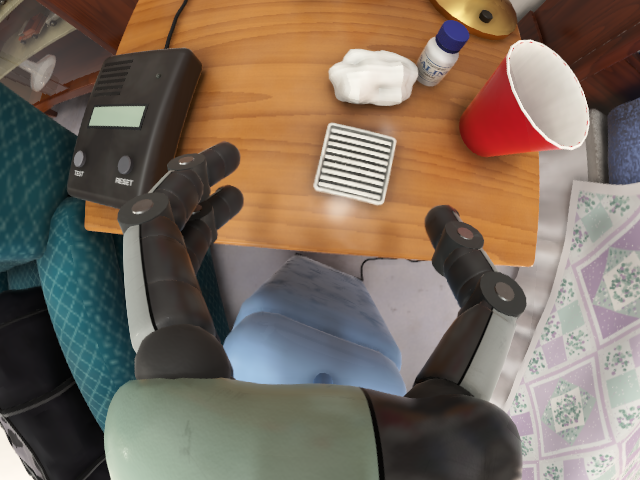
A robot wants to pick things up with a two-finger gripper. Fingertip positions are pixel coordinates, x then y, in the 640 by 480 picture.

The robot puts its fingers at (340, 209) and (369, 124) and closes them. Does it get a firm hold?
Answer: Yes

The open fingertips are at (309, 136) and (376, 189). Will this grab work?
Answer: No

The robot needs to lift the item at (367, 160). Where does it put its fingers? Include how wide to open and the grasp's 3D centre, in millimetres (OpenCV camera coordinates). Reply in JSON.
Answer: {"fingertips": [[309, 155], [398, 176]], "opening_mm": 88, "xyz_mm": [33, -72, 256]}

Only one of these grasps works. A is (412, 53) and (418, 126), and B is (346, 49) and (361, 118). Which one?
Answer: B

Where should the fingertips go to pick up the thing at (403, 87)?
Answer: [[371, 47], [371, 120]]

